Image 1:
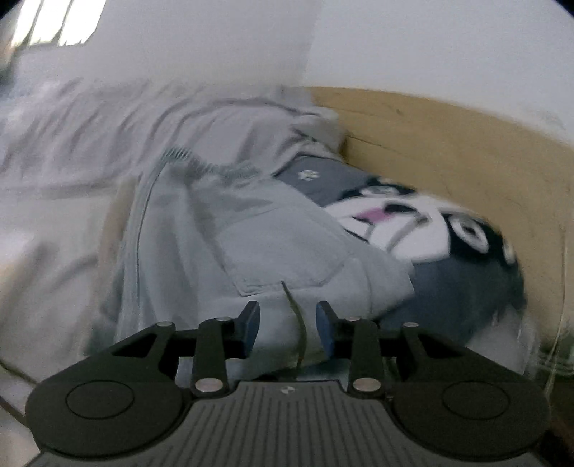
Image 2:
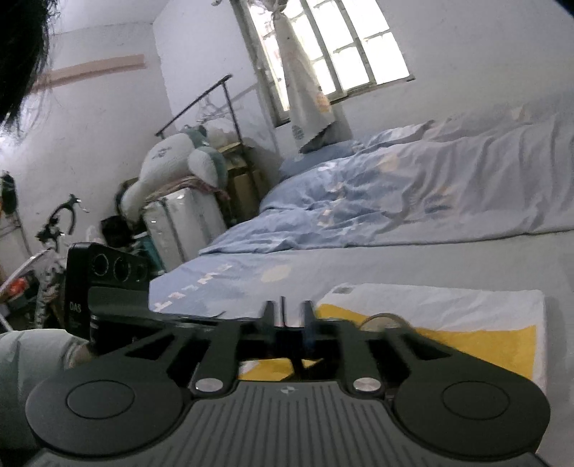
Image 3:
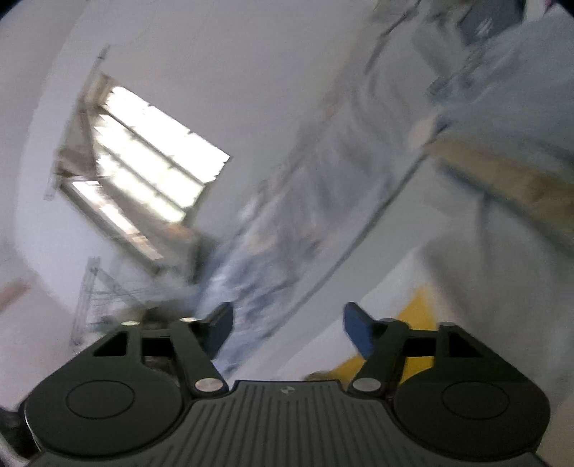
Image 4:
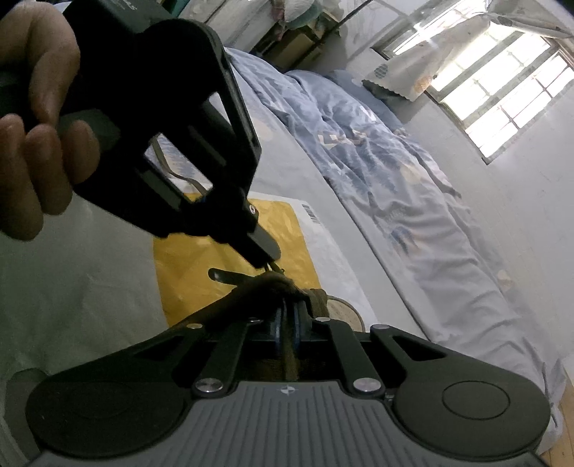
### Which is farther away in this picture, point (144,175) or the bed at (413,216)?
The bed at (413,216) lies farther out.

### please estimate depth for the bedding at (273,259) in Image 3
90.2 cm, roughly.

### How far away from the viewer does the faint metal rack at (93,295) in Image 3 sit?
Maybe 157.0 cm.

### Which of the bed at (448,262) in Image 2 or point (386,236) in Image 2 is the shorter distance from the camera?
The bed at (448,262) in Image 2 sits closer.

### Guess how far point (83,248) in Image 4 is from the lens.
I'd say 15.2 cm.

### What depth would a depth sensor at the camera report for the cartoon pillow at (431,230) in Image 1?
34.2 cm.

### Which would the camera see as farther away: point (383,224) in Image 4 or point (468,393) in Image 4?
Point (383,224) in Image 4 is more distant.

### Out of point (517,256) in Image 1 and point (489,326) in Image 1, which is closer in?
Point (489,326) in Image 1 is the nearer one.

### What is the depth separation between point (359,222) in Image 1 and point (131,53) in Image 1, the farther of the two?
I'd say 47.1 cm.

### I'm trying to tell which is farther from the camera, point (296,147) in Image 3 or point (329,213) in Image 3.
Point (296,147) in Image 3 lies farther out.

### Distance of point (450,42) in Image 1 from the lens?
Close to 53.7 cm.

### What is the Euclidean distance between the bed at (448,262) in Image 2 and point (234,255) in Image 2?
Looks like 70.9 cm.

